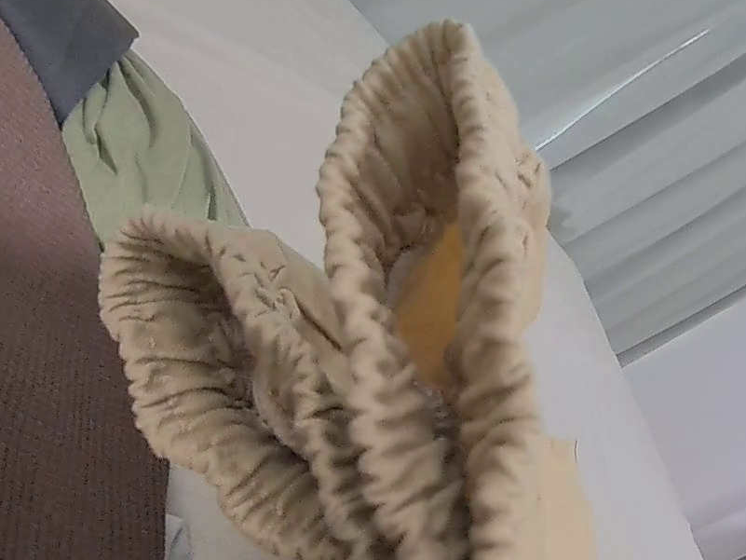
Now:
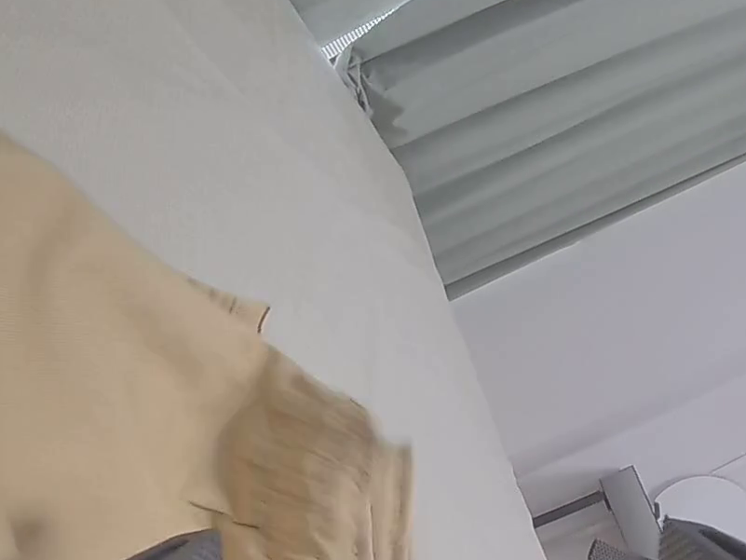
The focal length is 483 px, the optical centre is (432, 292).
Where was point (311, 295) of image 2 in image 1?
[570, 423]
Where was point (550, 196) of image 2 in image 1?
[708, 265]
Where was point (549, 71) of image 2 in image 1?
[696, 161]
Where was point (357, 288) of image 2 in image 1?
[585, 404]
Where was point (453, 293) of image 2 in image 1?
[627, 360]
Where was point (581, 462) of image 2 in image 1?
out of view
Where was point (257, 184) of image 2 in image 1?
[531, 354]
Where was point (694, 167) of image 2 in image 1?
out of view
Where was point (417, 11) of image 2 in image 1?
[578, 133]
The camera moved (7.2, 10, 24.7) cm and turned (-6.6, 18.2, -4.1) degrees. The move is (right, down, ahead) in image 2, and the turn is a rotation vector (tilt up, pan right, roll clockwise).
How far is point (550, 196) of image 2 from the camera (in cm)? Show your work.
Match in image 1: (708, 265)
Lens distortion: too large to triangulate
Depth ≈ 189.2 cm
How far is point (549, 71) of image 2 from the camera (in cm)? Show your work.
Match in image 1: (696, 161)
Lens distortion: too large to triangulate
Depth ≈ 136.3 cm
